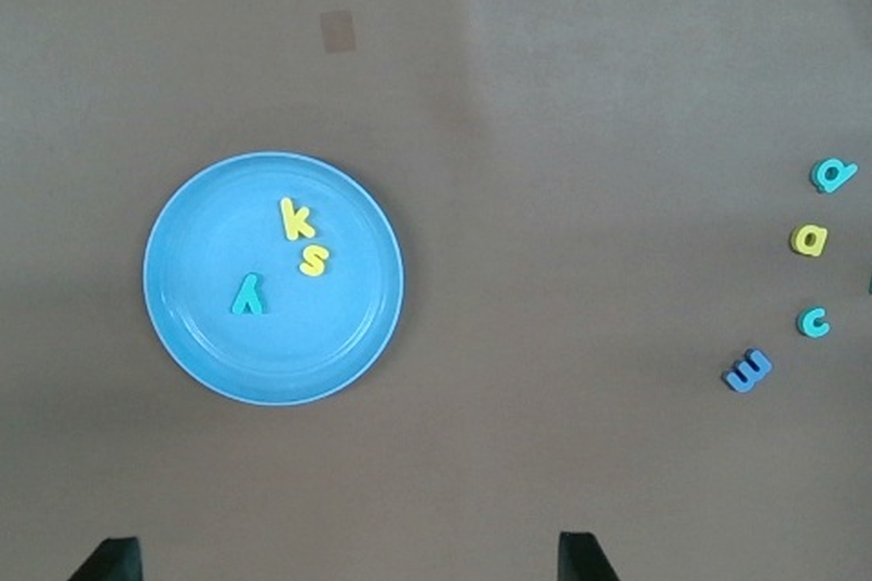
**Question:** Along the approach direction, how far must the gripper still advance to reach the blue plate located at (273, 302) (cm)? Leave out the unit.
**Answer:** 40

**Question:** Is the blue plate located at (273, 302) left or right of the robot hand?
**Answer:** left

